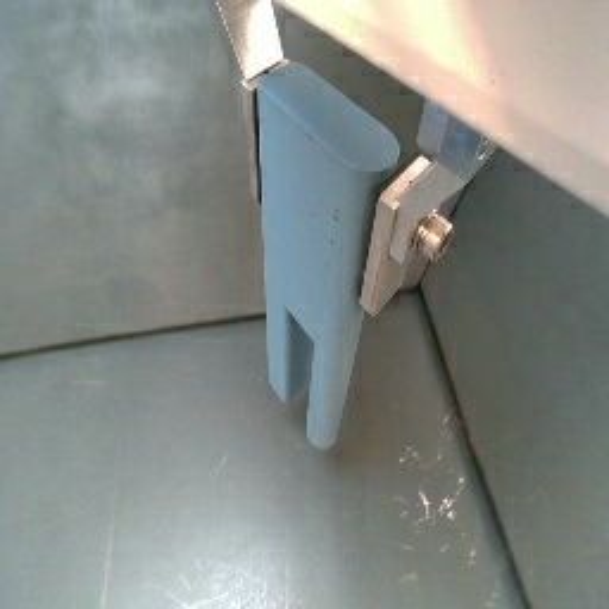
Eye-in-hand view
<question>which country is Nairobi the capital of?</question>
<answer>Nairobi is the capital of Kenya.</answer>
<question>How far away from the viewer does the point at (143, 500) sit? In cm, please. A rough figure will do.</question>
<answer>25</answer>
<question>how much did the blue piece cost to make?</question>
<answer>I can't tell its cost from a photo.</answer>
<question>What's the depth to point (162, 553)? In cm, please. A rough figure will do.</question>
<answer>24</answer>
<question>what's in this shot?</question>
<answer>A blue forked part with rounded edges is held between two metal gripper jaws above a scuffed grey surface with grey walls around it.</answer>
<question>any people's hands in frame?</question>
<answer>No, there are no hands in view.</answer>
